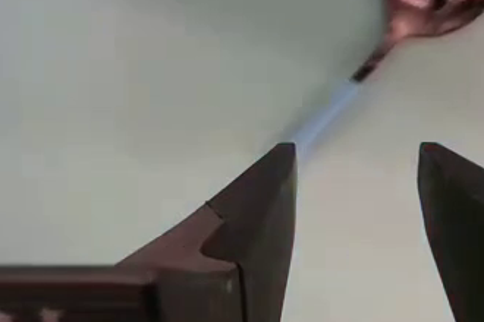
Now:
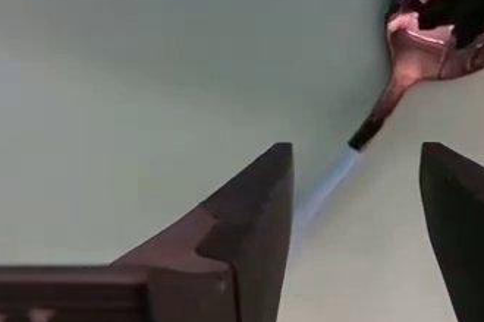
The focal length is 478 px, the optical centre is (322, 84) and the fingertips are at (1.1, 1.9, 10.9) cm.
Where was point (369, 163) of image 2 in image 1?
[366, 95]
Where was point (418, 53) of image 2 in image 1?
[409, 13]
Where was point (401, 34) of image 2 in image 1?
out of view
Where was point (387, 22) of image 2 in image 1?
out of view
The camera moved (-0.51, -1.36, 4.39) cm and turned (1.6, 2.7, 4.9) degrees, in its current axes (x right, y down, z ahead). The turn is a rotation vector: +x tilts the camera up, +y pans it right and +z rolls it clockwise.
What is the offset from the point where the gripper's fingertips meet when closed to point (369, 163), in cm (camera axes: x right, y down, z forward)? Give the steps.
Match in image 1: (366, 95)
Lens distortion: small
Corrected for the turn = (366, 95) rotated by (-1.6, -2.7, -4.9) degrees = (345, 105)
Parallax in y = 105 − 163 = -58 px
Pixels from centre = 105 − 84 = 21 px
Depth = (focal length × move down − pixels from centre × move ahead) / parallax = (478 × (-1.36) − 21 × 4.39) / (-58) = (-650.08 − 92.19) / (-58) = -742.27 / (-58) = 12.8 cm
Right of the camera = (x − centre x) × depth / focal length = (369 − 322) × 12.8 / 478 = 1.3 cm
Down from the camera = (y − centre y) × depth / focal length = (163 − 84) × 12.8 / 478 = 2.1 cm
From the fingertips = (right, down, depth) − fingertips = (1.3, 2.1, 12.8) − (1.1, 1.9, 10.9) = (0.2, 0.2, 1.9) cm
Between the fingers? no
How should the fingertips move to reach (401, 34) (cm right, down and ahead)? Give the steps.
Match in image 1: out of view, so can't triangulate
Depth ≈ 11.9 cm
Right of the camera = (x − centre x) × depth / focal length = (401 − 322) × 11.9 / 478 = 2.0 cm
Down from the camera = (y − centre y) × depth / focal length = (34 − 84) × 11.9 / 478 = -1.2 cm
From the fingertips = (right, down, depth) − fingertips = (2.0, -1.2, 11.9) − (1.1, 1.9, 10.9) = (0.9, -3.1, 1.0) cm
Between the fingers? no
